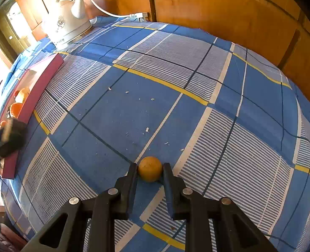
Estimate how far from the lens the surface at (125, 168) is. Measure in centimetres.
~12.4 centimetres
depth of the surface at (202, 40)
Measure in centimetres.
~21.2 centimetres
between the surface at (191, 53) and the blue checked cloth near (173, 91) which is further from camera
the surface at (191, 53)
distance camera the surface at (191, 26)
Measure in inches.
~10.4 inches
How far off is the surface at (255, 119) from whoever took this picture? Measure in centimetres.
~13.6 centimetres
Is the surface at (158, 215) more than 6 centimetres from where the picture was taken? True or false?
true
